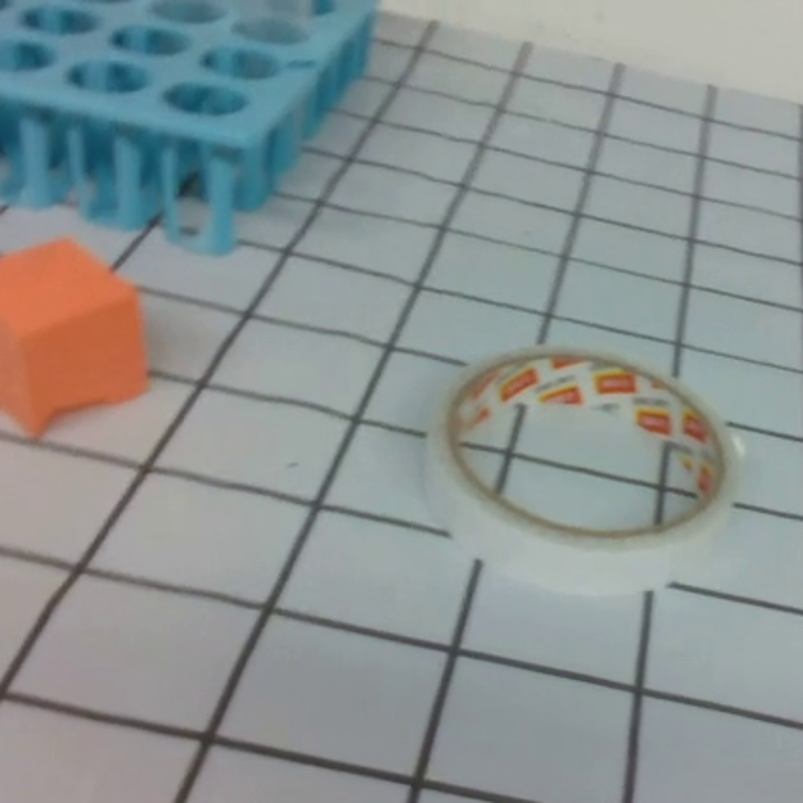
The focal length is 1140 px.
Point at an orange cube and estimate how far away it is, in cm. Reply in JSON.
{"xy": [52, 322], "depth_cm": 30.2}
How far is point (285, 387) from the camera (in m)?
0.351
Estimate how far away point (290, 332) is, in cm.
37.1
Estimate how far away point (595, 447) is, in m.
0.354
